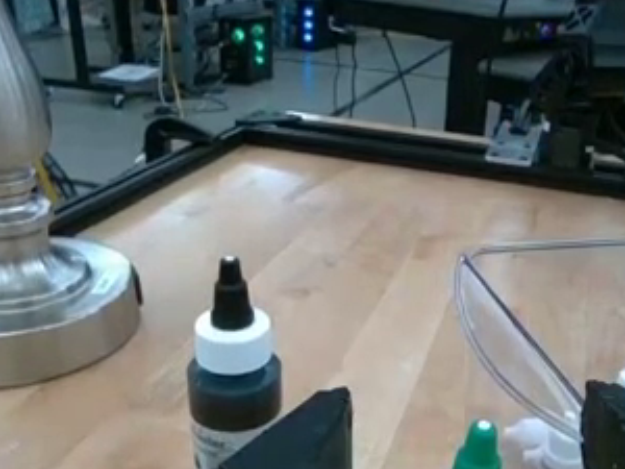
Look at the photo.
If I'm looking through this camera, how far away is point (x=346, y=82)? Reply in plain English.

Maybe 3747 millimetres.

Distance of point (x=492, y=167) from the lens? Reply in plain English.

Estimated at 700 millimetres.

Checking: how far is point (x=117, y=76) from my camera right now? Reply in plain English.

3747 millimetres, roughly.

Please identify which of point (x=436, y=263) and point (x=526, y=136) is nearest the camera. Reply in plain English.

That's point (x=436, y=263).

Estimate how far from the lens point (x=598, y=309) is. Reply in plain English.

Around 449 millimetres.

